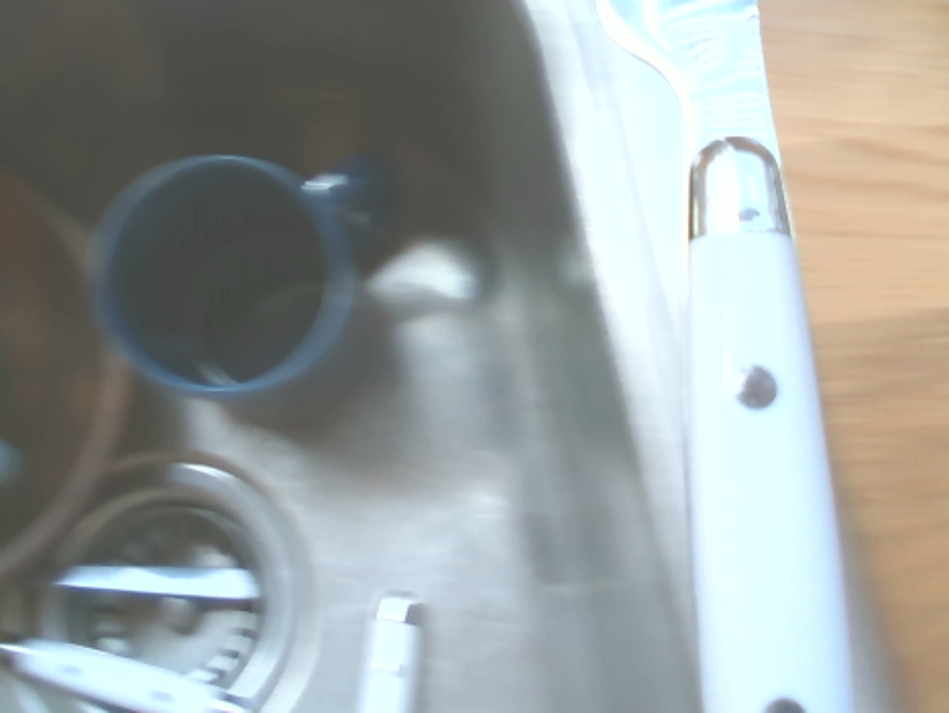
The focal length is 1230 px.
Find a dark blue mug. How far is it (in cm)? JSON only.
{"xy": [227, 255], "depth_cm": 50.9}
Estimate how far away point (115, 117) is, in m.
0.52
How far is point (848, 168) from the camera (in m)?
0.53
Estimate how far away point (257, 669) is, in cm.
48.0
